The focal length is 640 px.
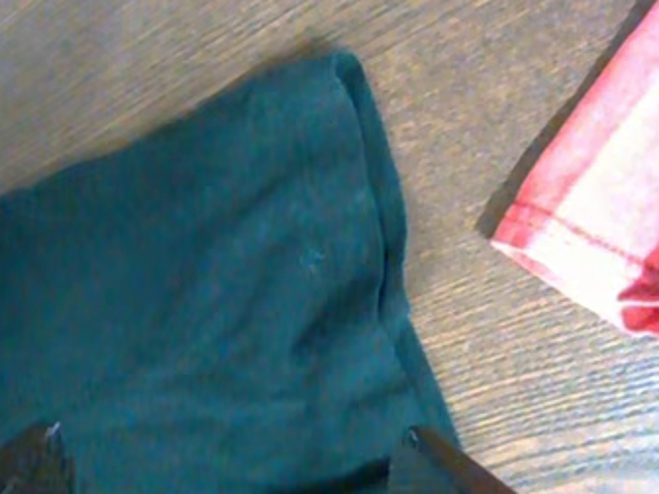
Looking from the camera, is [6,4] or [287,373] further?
[6,4]

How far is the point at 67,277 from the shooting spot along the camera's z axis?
10.95 inches

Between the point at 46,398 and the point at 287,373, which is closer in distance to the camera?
the point at 287,373

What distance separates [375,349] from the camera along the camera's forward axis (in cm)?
23.7

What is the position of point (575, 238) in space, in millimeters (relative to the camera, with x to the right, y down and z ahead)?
(76, -3, 215)

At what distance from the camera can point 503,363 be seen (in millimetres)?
231

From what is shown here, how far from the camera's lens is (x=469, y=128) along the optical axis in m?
0.229

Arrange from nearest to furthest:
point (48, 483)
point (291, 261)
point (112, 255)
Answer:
point (48, 483) → point (291, 261) → point (112, 255)

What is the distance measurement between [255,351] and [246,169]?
72 millimetres

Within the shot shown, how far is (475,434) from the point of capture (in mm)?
235

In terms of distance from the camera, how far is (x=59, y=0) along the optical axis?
0.897 feet

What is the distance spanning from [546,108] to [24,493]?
0.651 ft

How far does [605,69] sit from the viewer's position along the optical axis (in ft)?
0.707

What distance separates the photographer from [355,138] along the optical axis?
23.4cm

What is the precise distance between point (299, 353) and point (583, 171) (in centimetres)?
11.7

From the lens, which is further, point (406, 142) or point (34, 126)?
point (34, 126)

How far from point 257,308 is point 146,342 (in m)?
0.055

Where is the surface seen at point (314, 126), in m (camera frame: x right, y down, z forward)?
(-0.006, -0.045, 0.236)

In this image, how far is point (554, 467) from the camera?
228 millimetres

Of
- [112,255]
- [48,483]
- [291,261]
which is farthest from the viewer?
[112,255]

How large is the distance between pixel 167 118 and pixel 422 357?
140 millimetres

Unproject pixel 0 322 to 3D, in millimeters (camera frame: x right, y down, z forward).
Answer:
(-160, 37, 291)
